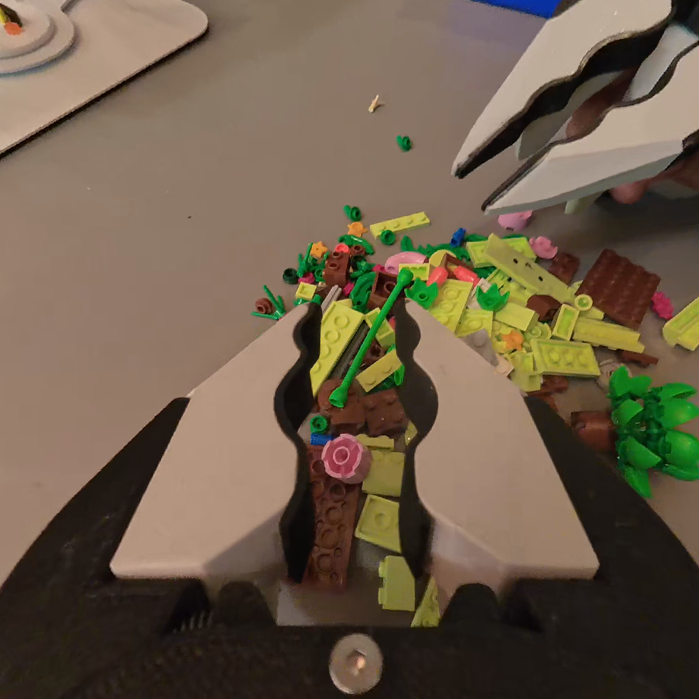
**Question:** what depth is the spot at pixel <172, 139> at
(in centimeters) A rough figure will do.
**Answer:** Maybe 27 cm.

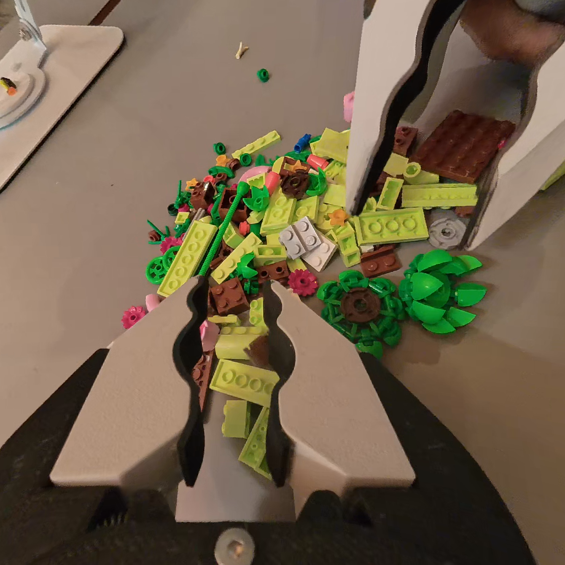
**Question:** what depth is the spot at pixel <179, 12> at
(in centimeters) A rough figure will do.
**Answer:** Maybe 34 cm.

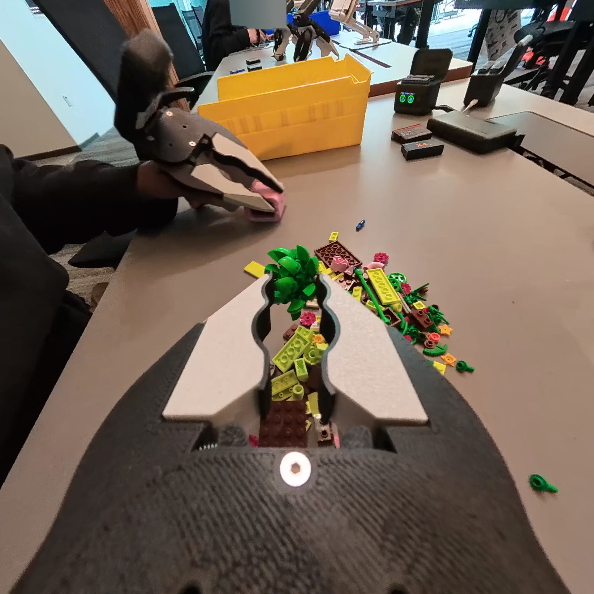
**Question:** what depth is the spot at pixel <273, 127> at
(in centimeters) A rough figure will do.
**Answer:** Maybe 43 cm.

